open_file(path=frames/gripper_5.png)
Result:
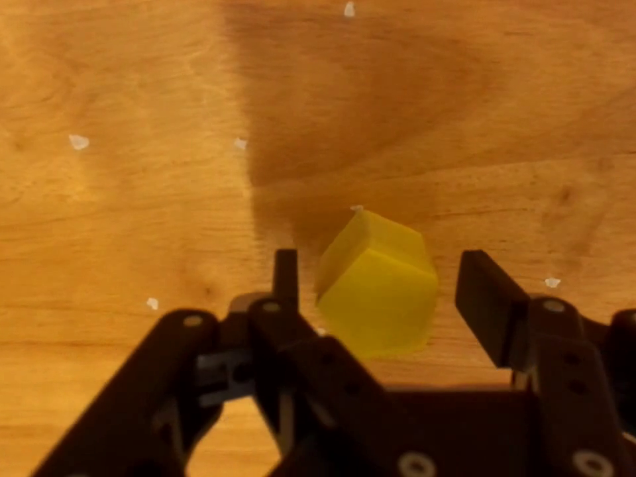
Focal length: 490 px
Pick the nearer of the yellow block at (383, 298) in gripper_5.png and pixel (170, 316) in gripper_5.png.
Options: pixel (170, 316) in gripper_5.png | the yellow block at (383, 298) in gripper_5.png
pixel (170, 316) in gripper_5.png
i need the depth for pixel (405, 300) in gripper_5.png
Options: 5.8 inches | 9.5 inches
5.8 inches
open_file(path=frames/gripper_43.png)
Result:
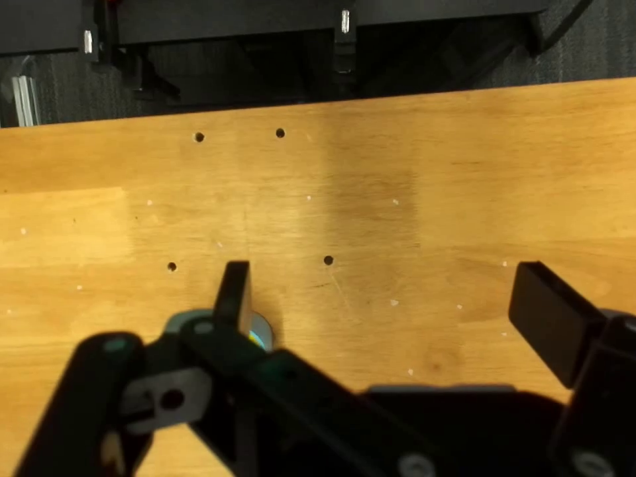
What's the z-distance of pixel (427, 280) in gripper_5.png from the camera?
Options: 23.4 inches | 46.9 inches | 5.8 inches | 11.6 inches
5.8 inches
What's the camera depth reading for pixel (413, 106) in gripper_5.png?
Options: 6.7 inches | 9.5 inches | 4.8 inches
6.7 inches
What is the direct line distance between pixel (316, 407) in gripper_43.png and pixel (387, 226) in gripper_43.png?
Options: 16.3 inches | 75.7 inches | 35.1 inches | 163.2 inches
16.3 inches
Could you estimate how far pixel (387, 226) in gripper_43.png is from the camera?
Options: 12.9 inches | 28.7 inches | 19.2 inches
19.2 inches
